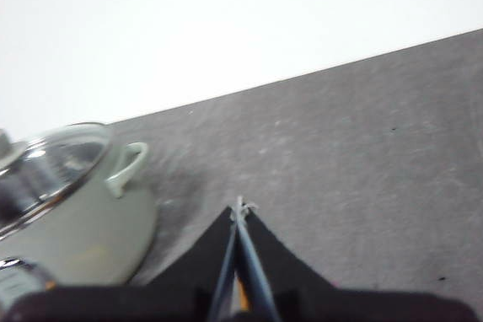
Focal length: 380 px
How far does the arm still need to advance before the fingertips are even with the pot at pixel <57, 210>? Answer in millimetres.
190 millimetres.
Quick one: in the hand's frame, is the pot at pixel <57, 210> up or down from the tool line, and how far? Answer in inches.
4.2 inches down.
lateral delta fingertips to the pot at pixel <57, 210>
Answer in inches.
6.4 inches left.
